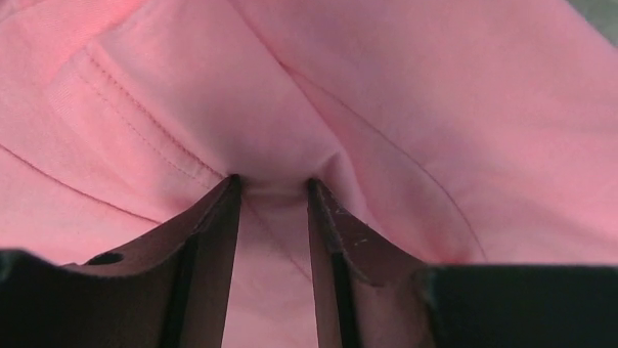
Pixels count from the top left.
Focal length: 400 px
Is the gripper pointing at the pinched pink cloth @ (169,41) tightly enough, meaning within 0.9 inches? (Y/N)
N.
At what distance from the camera does the pinched pink cloth appear?
5.0 inches.
